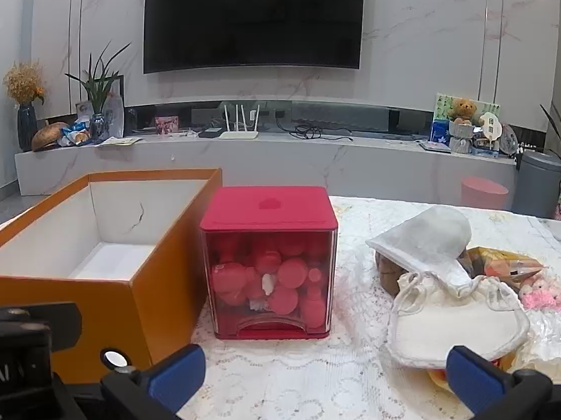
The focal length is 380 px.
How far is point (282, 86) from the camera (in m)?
1.848
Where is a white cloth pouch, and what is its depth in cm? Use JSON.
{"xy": [434, 318], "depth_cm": 34.7}
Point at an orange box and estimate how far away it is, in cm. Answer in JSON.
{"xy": [111, 243], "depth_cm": 49.3}
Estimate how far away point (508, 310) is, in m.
0.329
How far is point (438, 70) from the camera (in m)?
1.764
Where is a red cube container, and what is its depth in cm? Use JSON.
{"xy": [267, 239], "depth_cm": 31.4}
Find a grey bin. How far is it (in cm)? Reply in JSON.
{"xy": [540, 175], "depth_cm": 154.8}
